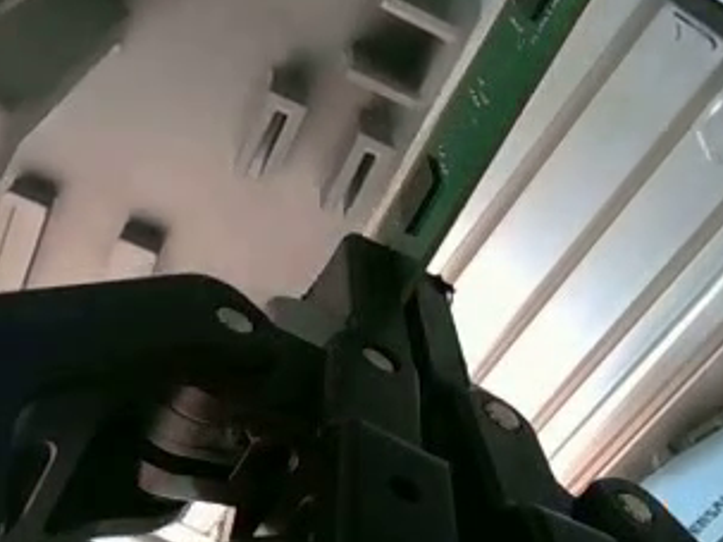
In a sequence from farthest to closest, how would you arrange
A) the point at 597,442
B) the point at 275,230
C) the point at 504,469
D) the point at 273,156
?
the point at 597,442
the point at 275,230
the point at 273,156
the point at 504,469

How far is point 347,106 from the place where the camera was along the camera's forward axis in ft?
1.207

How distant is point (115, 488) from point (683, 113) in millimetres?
322

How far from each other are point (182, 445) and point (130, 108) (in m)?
0.277

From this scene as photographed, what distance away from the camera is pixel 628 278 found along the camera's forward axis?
407 mm

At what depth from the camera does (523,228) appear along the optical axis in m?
0.397

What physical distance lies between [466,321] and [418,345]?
10.87 inches

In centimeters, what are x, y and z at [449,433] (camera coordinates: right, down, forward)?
(1.2, 2.2, 12.9)

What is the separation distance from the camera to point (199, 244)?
1.289 feet

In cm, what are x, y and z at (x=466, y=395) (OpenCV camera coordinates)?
(1.5, 1.8, 13.4)

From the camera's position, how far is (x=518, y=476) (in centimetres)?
11.8

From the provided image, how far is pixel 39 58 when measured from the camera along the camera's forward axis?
268 mm

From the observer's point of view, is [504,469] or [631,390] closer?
[504,469]

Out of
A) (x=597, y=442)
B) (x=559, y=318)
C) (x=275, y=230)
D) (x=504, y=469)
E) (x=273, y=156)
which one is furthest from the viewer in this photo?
(x=597, y=442)

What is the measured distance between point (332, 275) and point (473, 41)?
231mm

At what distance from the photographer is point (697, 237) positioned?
1.311 ft

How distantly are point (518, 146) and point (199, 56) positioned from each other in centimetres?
12.9

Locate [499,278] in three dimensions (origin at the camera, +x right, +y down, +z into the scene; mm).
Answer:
(59, 4, 407)

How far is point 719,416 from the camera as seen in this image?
424mm

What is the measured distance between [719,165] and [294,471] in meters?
0.322

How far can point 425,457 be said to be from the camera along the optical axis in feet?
0.333

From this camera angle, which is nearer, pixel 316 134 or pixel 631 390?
pixel 316 134
